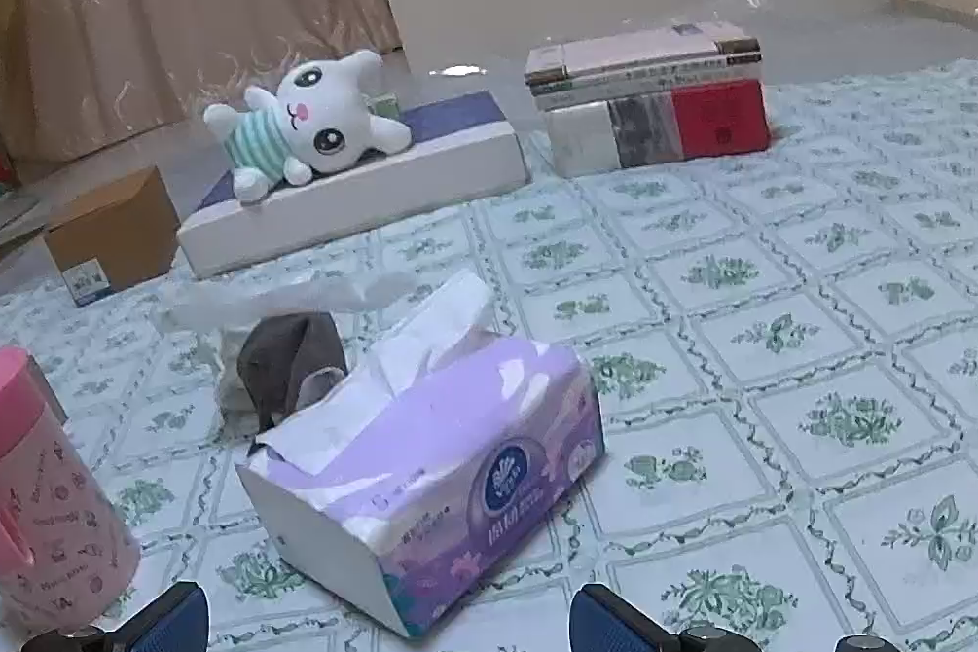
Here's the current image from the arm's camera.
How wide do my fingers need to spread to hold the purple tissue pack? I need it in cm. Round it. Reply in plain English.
To grasp the purple tissue pack, the gripper must open about 8 cm.
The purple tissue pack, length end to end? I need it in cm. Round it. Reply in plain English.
From one end to the other, the purple tissue pack is roughly 16 cm.
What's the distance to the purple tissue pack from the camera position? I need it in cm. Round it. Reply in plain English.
The estimated depth of the purple tissue pack from the camera is 28 cm.
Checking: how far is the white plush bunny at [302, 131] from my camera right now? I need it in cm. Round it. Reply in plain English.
Along the camera's viewing axis, the white plush bunny at [302, 131] is 67 cm out.
